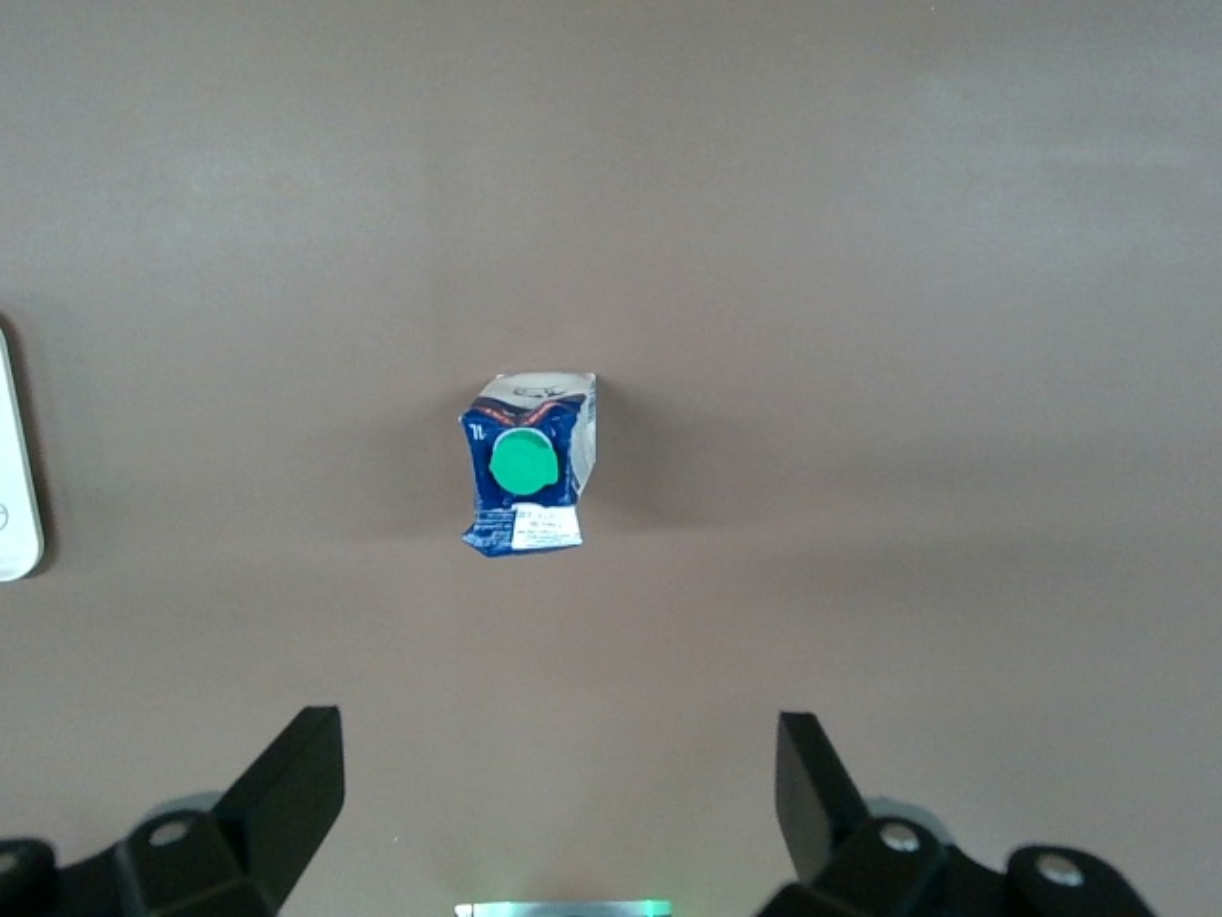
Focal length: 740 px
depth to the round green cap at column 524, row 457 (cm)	37
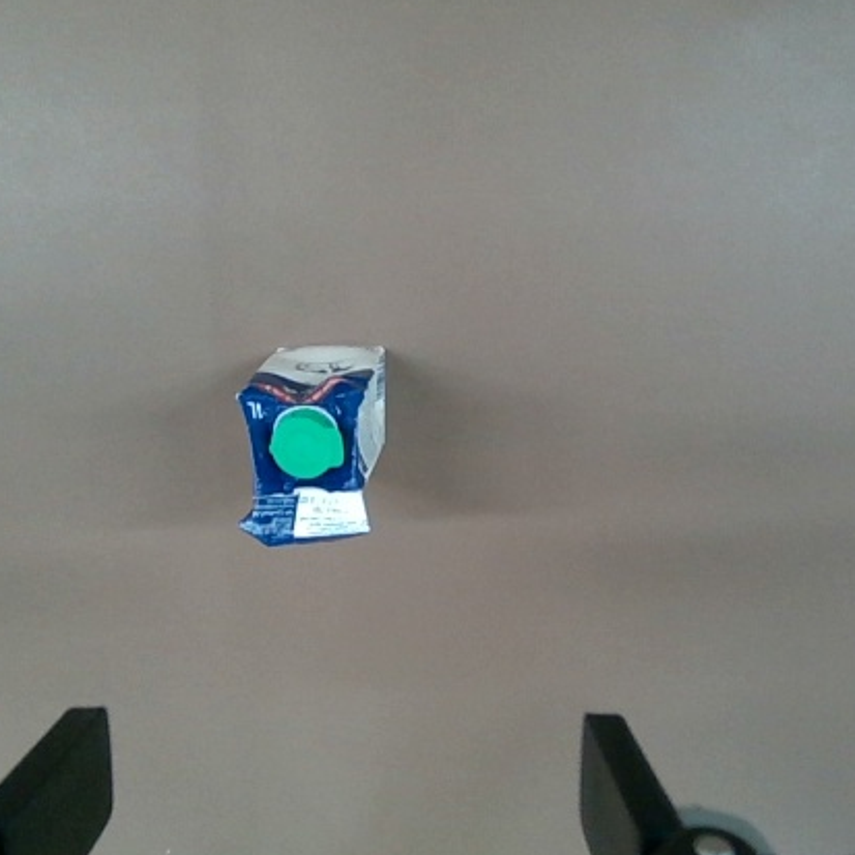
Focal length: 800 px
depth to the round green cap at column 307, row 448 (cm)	37
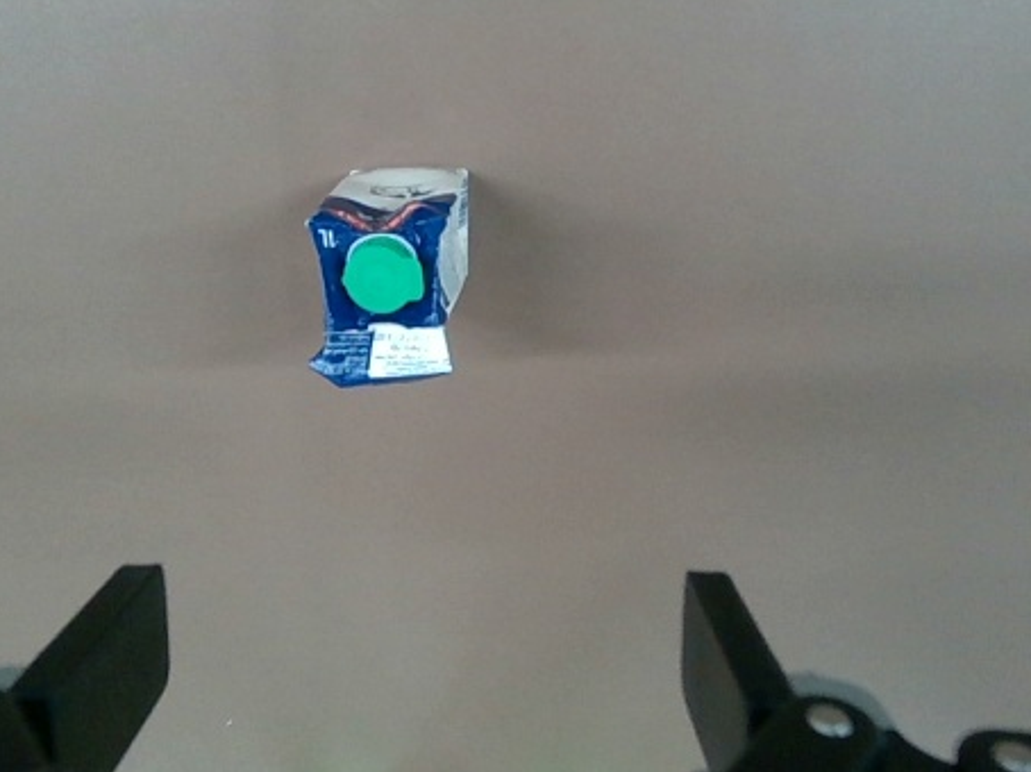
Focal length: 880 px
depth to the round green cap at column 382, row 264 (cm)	37
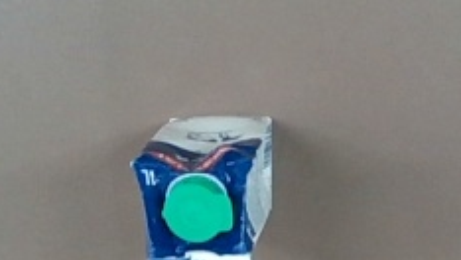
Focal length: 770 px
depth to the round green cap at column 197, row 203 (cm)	37
